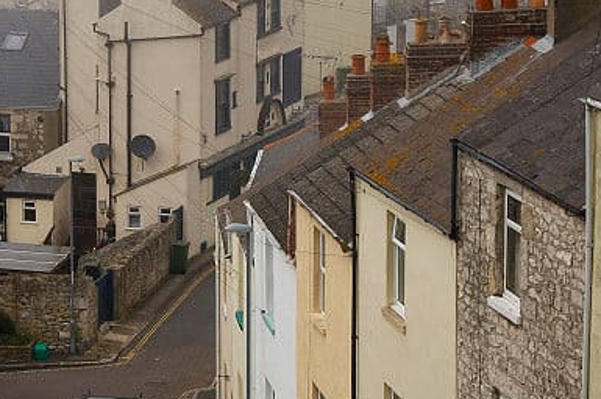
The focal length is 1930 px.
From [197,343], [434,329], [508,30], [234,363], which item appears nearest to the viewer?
[434,329]

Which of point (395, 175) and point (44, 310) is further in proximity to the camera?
point (44, 310)

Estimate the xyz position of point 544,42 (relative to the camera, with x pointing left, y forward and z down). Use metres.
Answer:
(-2.68, 21.19, -1.73)

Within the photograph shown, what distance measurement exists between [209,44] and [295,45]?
9.72 metres

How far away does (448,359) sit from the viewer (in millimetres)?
18916

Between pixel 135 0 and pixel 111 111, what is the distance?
345cm

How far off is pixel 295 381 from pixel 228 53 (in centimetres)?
3626

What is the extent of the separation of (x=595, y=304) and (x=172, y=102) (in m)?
44.6

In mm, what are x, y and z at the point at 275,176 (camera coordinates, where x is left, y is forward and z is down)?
(376, 29002, -341)

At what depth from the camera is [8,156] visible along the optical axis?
62766 millimetres

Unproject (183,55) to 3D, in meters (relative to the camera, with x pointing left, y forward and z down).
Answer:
(3.57, 58.74, -4.40)

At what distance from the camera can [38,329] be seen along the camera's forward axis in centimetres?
4890

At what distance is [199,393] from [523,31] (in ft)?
70.5

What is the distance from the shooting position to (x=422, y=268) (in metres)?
19.7

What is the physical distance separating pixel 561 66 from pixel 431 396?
3.58 m

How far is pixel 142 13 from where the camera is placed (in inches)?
2299

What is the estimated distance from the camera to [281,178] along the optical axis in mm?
27830

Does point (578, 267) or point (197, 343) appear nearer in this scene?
point (578, 267)

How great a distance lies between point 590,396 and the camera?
49.9ft

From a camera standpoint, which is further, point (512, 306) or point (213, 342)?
point (213, 342)

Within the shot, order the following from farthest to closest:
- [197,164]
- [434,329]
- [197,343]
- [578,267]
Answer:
[197,164] → [197,343] → [434,329] → [578,267]

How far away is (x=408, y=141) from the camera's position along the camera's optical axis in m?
21.5

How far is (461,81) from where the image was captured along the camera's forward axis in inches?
924
